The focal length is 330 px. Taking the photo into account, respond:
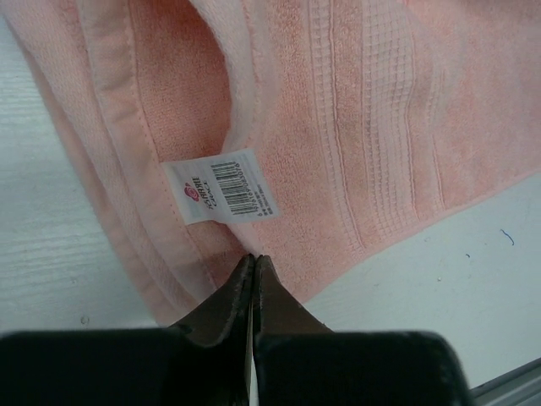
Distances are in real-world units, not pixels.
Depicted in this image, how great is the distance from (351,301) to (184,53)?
173mm

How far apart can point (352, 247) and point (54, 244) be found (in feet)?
0.491

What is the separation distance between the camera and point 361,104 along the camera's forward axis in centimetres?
16.3

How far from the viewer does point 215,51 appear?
0.477 feet

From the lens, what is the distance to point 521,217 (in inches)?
10.44

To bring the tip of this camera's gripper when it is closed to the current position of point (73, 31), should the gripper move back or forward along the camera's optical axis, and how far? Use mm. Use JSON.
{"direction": "back", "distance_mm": 24}

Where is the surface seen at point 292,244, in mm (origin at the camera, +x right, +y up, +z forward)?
(8, -20, 173)

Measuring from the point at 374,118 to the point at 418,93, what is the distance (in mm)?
30

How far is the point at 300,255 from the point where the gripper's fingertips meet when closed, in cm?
3.5

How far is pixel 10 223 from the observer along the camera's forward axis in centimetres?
14.0

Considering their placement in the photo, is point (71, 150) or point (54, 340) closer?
point (54, 340)

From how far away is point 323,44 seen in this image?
0.485ft

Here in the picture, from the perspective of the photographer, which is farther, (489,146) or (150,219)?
(489,146)

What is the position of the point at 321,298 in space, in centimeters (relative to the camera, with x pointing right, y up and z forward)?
(2.8, -5.8, 20.6)

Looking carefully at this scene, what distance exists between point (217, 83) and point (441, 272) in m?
0.204

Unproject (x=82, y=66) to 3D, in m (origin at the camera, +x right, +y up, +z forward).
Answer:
(-0.076, 0.055, 0.128)

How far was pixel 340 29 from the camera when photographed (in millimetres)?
147

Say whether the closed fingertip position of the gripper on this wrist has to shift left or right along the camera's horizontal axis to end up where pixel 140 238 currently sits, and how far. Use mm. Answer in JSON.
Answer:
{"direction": "left", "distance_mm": 55}

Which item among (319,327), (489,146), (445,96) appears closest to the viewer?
(319,327)

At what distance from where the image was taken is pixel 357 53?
0.153 meters

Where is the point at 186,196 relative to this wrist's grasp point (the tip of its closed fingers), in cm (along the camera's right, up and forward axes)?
(-3.3, 2.9, 0.3)

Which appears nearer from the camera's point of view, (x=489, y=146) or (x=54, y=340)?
(x=54, y=340)

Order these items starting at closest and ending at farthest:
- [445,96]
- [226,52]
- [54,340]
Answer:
1. [54,340]
2. [226,52]
3. [445,96]

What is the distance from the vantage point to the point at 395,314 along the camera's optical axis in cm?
23.2

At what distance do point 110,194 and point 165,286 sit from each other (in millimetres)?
51

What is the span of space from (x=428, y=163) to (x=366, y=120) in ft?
0.180

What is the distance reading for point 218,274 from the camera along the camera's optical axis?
0.164 metres
